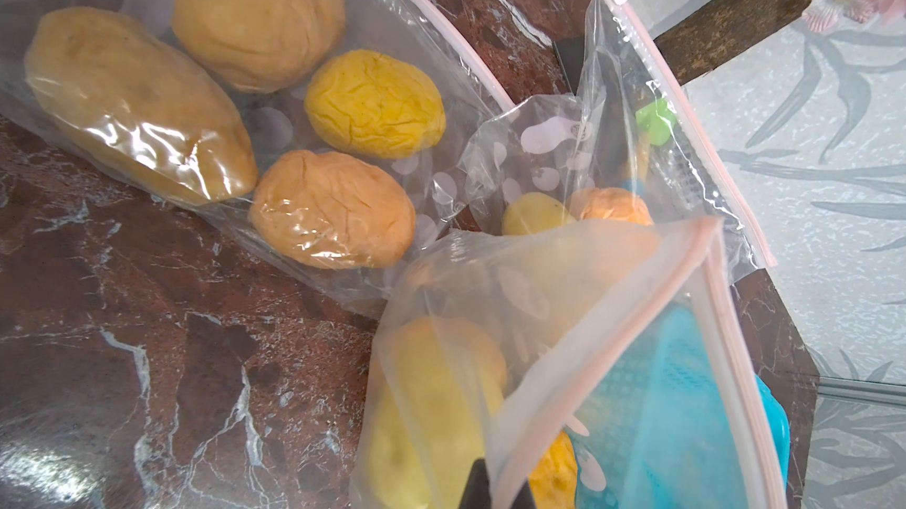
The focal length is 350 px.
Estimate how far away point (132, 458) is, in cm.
17.9
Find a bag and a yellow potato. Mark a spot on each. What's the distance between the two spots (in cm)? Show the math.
Bag: at (183, 130), depth: about 15.6 cm
Yellow potato: at (137, 104), depth: about 14.7 cm
Gap in the image plane: about 1.3 cm
Depth gap = 15.6 - 14.7 = 0.9 cm
Straight-line distance = sqrt(gap in the image plane^2 + depth gap^2) = sqrt(1.3^2 + 0.9^2) = 1.6 cm
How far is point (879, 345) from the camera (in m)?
0.673
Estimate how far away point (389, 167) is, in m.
0.265
